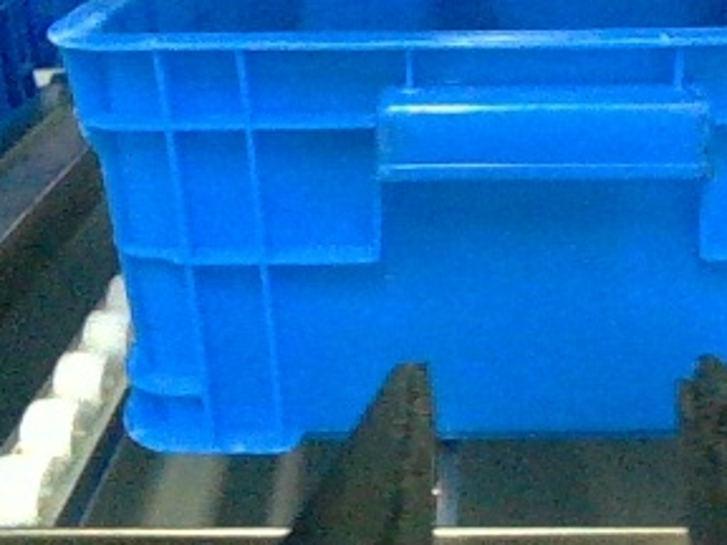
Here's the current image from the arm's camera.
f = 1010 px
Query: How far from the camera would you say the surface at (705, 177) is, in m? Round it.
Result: Roughly 0.31m.
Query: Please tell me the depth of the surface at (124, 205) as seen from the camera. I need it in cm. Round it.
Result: The camera is 35cm from the surface at (124, 205).
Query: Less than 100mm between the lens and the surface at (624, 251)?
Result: no
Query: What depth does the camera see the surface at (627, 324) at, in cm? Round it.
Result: Estimated at 35cm.
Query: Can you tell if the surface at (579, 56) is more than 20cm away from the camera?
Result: yes
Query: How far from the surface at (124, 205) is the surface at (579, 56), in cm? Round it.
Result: About 16cm apart.
